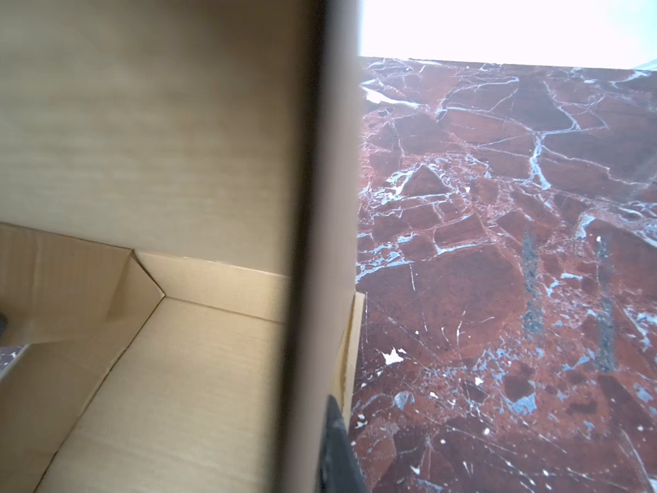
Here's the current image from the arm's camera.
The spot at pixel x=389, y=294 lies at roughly 20.7 cm from the camera.
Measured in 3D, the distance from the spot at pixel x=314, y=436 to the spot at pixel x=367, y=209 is 19.8 cm.
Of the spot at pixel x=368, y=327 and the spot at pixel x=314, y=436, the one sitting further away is the spot at pixel x=368, y=327.
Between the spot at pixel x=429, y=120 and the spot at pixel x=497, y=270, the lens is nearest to the spot at pixel x=497, y=270.
